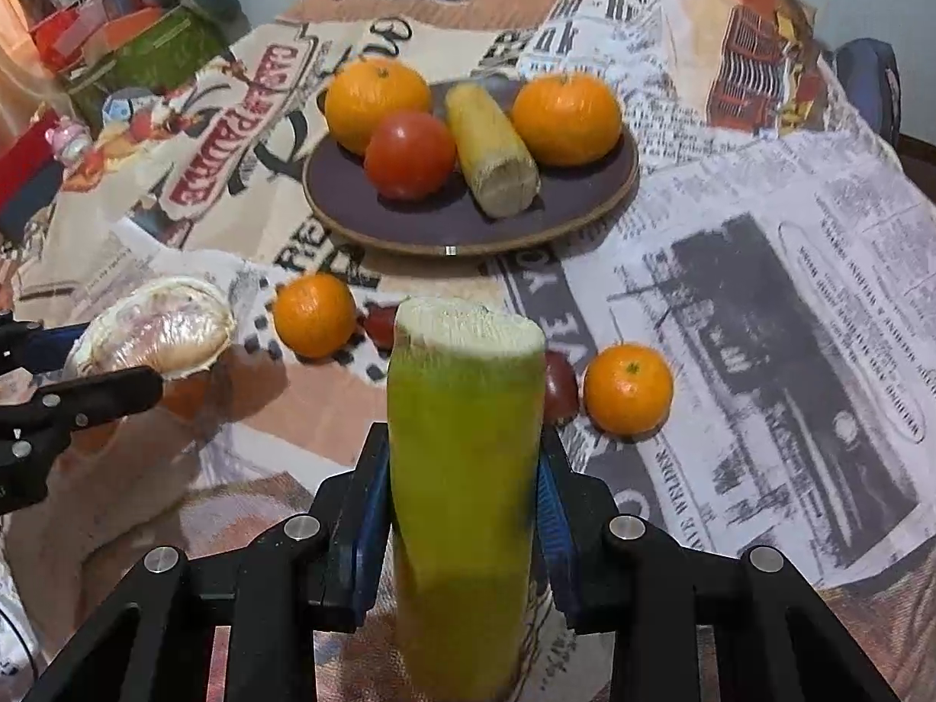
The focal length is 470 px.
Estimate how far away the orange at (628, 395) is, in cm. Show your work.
Real span ≈ 3.3 cm
Opposite edges: (628, 343), (628, 435)
Apparent span = 435 - 343 = 92 px
Depth = focal length × real span / apparent span = 470 × 3.3 / 92 = 16.9 cm
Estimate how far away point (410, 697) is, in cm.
11.4
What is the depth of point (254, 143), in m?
0.33
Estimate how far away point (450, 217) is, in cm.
23.9
